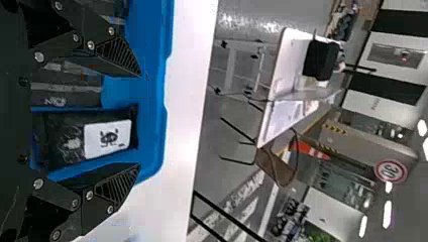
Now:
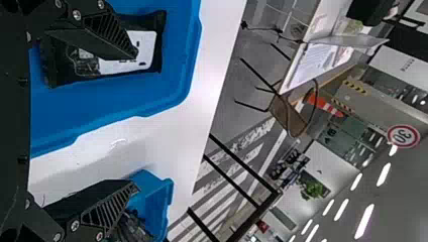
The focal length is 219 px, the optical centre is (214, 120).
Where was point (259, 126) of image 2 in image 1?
[250, 180]
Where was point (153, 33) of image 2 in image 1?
[129, 121]
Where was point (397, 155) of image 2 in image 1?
[393, 192]
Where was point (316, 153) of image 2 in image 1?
[315, 200]
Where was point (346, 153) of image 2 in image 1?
[345, 196]
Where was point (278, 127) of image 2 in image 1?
[269, 178]
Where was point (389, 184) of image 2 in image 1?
[395, 223]
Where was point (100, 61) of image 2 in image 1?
[85, 147]
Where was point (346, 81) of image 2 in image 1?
[326, 124]
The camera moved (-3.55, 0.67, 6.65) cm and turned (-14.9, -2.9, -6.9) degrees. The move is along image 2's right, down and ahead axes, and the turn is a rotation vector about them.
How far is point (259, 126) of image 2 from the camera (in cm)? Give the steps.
Match in image 1: (250, 180)
Lens distortion: small
With the camera's turn undone = (250, 180) rotated by (14.9, 2.9, 6.9) degrees = (256, 126)
Shift in x = 256 − 259 = -3 px, too small to triangulate
Estimated depth ≈ 367.6 cm
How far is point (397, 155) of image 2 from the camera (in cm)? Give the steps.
Match in image 1: (393, 192)
Lens distortion: small
With the camera's turn undone = (393, 192) rotated by (14.9, 2.9, 6.9) degrees = (394, 155)
Shift in x = 394 − 397 = -3 px, too small to triangulate
Estimated depth ≈ 680.2 cm
